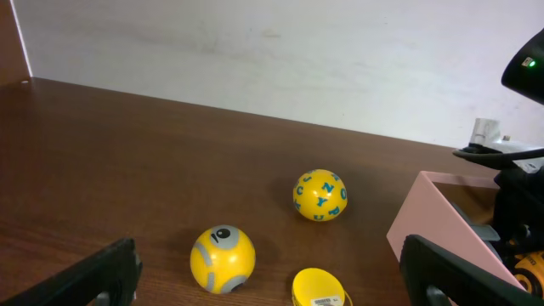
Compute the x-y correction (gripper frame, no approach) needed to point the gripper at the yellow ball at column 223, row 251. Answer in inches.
It's 1.6 inches left and 3.9 inches down.
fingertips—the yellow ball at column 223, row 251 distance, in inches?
It measures 5.7 inches.
